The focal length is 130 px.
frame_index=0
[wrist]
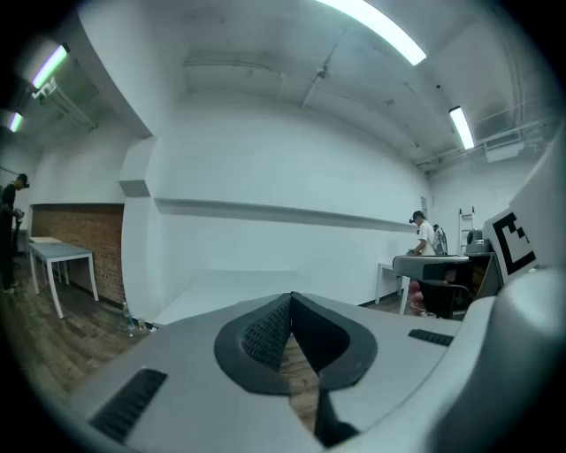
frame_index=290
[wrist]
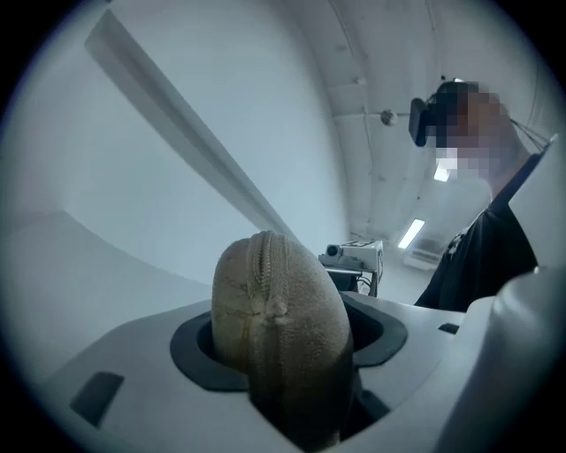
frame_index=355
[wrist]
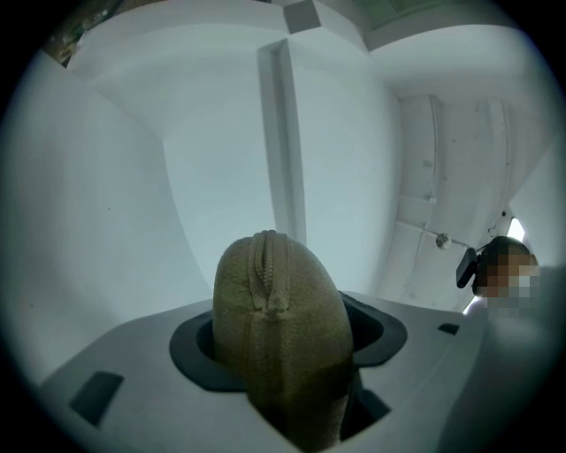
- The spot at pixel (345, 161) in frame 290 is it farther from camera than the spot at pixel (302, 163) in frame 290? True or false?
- True.
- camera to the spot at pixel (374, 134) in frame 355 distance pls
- 1.00 m.
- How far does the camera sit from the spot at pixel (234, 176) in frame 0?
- 1.39 m.
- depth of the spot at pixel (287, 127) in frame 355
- 0.75 m.
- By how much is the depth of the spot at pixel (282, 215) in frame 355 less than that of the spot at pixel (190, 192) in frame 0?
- 0.29 m.
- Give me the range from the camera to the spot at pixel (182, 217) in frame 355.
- 0.68 m.
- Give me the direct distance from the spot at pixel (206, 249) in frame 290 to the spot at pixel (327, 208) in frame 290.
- 1.63 m.
